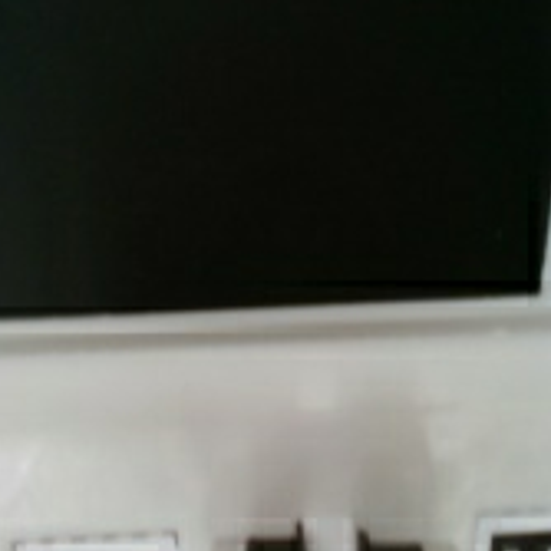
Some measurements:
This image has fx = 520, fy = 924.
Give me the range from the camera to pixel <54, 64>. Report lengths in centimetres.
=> 10 cm
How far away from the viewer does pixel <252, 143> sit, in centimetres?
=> 11 cm
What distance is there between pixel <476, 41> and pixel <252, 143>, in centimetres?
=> 5 cm
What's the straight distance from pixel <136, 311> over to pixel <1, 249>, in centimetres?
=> 3 cm
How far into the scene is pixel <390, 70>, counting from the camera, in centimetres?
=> 11 cm
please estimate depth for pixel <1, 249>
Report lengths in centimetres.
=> 11 cm
